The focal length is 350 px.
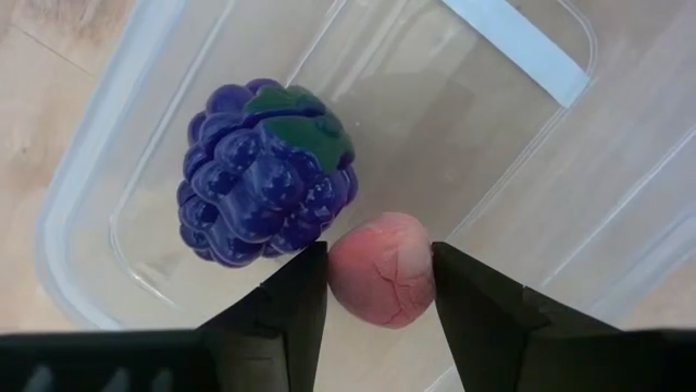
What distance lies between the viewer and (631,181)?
123mm

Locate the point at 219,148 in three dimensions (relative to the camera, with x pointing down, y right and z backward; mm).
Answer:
(-13, -34, -91)

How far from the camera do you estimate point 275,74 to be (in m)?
0.12

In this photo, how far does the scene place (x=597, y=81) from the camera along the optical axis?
4.58 inches

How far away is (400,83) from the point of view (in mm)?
121

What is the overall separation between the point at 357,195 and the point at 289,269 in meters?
0.05

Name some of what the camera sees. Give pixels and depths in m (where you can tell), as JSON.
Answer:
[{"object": "clear tub", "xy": [88, 219]}, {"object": "purple berry", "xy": [263, 172], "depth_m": 0.085}, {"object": "small pink fruit", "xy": [383, 268], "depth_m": 0.090}]

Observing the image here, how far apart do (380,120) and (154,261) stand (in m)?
0.11

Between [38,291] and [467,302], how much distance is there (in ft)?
0.58

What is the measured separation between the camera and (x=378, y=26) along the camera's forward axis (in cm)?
11.7

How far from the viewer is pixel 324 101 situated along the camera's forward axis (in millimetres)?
124

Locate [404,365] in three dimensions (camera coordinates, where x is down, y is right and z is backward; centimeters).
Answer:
(7.0, 2.2, -14.8)

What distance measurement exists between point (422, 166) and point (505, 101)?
0.116 feet

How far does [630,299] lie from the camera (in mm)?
134

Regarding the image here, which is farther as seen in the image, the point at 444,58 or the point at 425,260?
the point at 444,58

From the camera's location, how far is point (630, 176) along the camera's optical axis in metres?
0.12

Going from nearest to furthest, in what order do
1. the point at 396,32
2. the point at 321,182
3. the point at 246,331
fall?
1. the point at 246,331
2. the point at 321,182
3. the point at 396,32

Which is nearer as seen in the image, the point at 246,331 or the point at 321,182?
the point at 246,331
